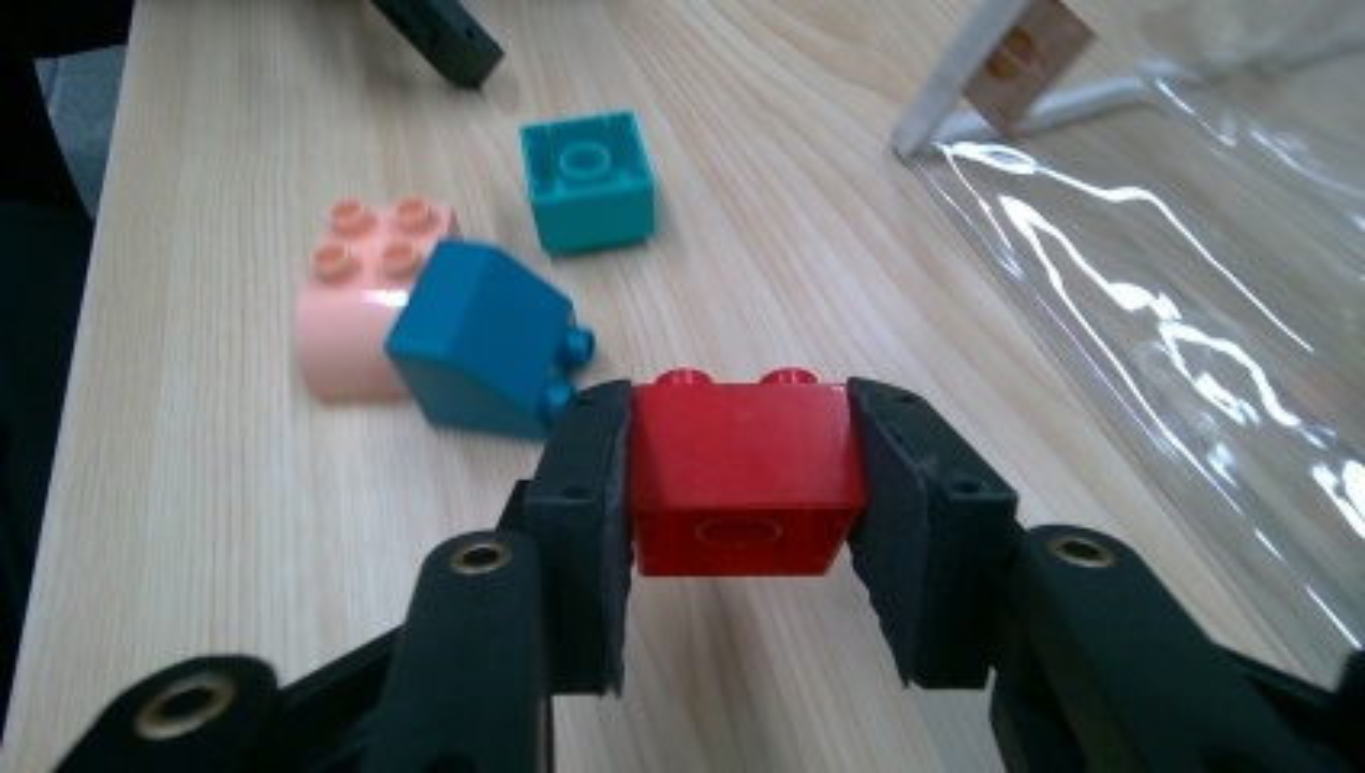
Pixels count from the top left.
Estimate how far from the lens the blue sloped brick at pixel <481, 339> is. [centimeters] roughly 15 centimeters
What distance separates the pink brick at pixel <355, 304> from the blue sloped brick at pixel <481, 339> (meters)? roughly 0.04 meters
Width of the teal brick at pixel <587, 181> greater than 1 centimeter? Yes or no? yes
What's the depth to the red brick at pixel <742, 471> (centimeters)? roughly 9 centimeters
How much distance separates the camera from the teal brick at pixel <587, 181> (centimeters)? roughly 18 centimeters
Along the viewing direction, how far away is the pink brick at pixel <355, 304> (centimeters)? roughly 16 centimeters
